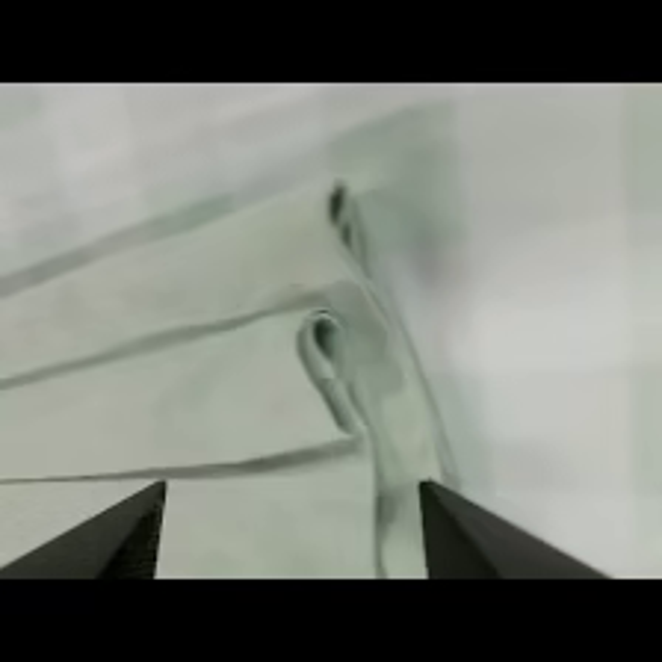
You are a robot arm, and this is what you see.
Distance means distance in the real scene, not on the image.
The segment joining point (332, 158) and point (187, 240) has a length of seven centimetres.
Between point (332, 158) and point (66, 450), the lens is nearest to point (332, 158).
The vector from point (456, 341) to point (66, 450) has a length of twenty centimetres.
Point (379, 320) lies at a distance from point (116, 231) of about eleven centimetres.
